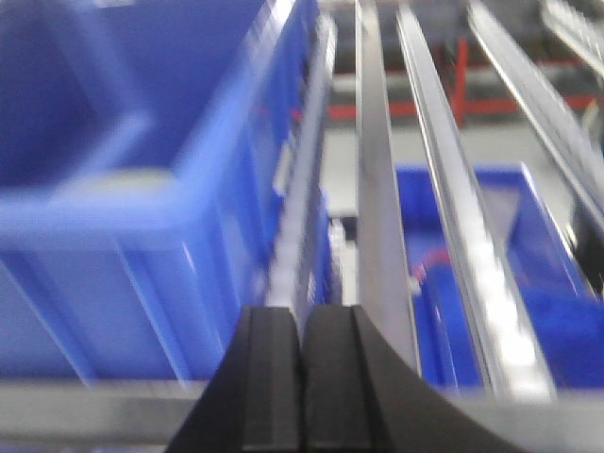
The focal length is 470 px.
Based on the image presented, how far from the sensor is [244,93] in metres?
0.315

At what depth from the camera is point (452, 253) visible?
1.347 ft

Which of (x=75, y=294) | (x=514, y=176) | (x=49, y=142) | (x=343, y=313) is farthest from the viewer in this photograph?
(x=514, y=176)

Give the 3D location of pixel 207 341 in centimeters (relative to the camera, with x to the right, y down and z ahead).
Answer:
(-5.7, 7.9, 28.4)

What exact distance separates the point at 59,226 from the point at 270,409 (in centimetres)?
18.8

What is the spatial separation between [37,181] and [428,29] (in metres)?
0.875

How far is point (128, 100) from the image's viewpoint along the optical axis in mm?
682

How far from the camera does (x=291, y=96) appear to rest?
623 mm

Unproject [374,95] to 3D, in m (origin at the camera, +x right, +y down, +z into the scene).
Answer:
(0.094, -0.150, 0.606)

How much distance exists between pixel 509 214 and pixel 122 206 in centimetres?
111.3

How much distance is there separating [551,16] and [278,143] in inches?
31.39

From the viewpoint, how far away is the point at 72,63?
644 millimetres

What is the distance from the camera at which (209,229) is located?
26.1cm

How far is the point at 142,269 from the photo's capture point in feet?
0.811

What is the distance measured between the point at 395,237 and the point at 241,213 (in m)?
0.131

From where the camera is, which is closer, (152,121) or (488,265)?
(488,265)

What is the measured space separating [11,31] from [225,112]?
1.412 ft

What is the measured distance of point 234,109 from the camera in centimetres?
28.7

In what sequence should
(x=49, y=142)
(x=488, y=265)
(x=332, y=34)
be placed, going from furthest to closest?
(x=332, y=34) → (x=49, y=142) → (x=488, y=265)

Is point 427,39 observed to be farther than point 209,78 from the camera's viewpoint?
Yes

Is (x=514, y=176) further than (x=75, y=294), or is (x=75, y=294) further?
(x=514, y=176)

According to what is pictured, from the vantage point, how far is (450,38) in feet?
3.410

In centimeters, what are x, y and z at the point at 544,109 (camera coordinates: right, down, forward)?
(31.2, -13.2, 60.6)
